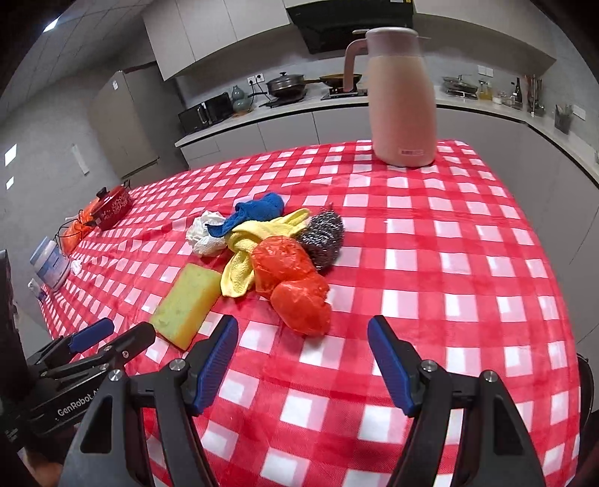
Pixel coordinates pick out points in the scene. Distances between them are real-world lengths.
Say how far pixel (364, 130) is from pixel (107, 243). 1.564 m
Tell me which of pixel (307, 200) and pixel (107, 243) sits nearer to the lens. Pixel (307, 200)
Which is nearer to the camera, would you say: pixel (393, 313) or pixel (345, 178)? Pixel (393, 313)
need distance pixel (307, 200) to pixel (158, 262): 0.276 m
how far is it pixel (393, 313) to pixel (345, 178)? 0.251 m
